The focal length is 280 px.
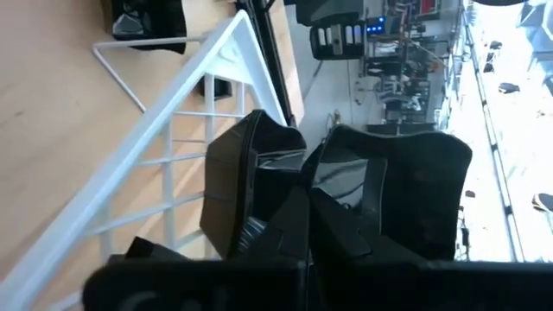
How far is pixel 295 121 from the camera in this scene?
0.703 m

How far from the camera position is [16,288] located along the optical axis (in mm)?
94

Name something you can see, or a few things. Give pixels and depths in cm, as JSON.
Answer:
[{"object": "plate", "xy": [399, 194], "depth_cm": 12.6}]

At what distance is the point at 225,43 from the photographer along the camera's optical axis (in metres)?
0.185

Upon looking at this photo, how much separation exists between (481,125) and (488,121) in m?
0.085

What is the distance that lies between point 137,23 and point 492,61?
457.6 centimetres

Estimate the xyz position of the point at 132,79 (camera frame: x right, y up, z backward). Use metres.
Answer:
(-0.150, 0.080, -0.292)

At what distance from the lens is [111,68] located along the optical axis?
10.48 inches

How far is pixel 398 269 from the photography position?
0.126ft

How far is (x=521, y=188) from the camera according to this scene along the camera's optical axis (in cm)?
303.5

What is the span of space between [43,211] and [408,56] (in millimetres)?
4326

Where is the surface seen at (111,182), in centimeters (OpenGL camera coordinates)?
(-7.0, -1.1, -11.9)

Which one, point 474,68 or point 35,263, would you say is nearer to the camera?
point 35,263

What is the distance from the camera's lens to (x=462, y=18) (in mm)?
3487

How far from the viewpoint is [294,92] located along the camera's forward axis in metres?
0.702

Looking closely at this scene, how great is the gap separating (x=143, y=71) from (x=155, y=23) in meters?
0.053

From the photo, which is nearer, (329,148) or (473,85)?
(329,148)

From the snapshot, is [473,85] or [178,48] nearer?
[178,48]
